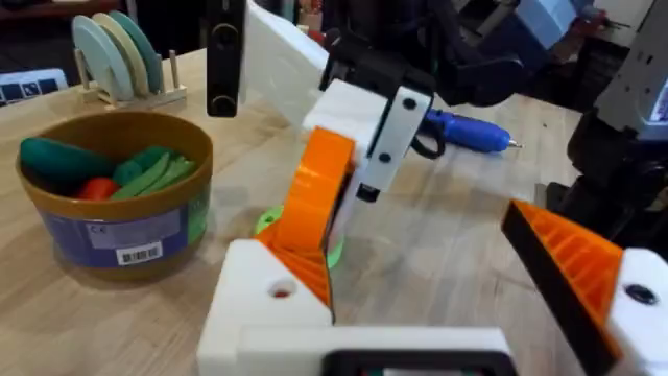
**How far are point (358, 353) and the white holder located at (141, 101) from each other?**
About 57.3 cm apart.

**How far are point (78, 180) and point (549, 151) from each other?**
About 69.2 cm apart.

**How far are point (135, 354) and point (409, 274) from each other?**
About 24.7 cm apart.

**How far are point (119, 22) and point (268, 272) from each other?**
About 53.7 cm apart.

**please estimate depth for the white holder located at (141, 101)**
55.3 cm.

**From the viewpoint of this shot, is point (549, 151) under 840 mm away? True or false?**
True

